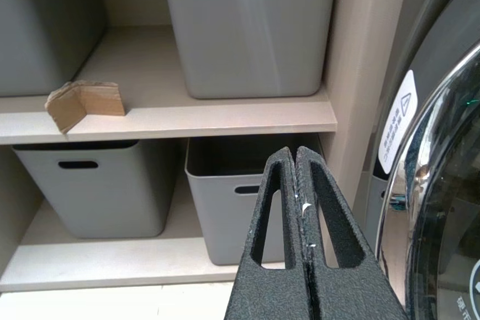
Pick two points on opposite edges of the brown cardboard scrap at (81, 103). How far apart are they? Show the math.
Physical span ≈ 10.2 cm
Edge pixels: (49, 113), (118, 92)
Span in pixels = √((118 - 49)² + (113 - 92)²) = 72 px
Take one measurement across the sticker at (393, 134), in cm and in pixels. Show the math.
Physical span ≈ 8.2 cm
Edge pixels: (382, 166), (414, 80)
Span in pixels = √((414 - 382)² + (166 - 80)²) = 92 px
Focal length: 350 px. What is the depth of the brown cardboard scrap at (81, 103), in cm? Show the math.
Depth = focal length × physical span / span in pixels = 350 × 10.2 / 72 = 49.6 cm
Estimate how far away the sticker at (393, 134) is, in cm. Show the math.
Depth = focal length × physical span / span in pixels = 350 × 8.2 / 92 = 31.2 cm
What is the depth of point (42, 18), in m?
0.547
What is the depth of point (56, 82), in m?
0.601
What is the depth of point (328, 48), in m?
0.563
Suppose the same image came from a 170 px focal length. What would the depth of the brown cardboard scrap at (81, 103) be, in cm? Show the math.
Depth = focal length × physical span / span in pixels = 170 × 10.2 / 72 = 24.1 cm
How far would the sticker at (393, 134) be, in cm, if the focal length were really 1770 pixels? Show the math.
Depth = focal length × physical span / span in pixels = 1770 × 8.2 / 92 = 157.8 cm
